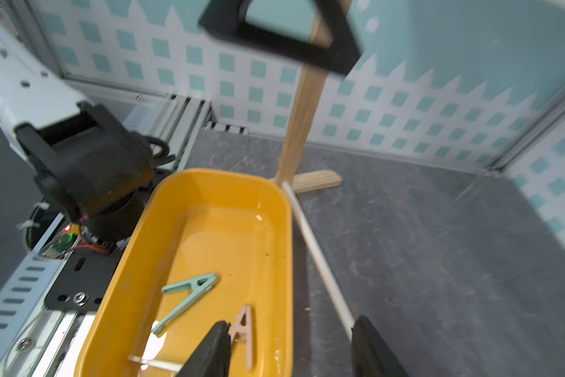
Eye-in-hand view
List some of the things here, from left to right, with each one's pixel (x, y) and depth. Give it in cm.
- white plastic stick: [173, 367], 23.4 cm
- teal clothespin: [199, 285], 28.5 cm
- pink clothespin: [242, 326], 27.0 cm
- white rod: [343, 311], 29.7 cm

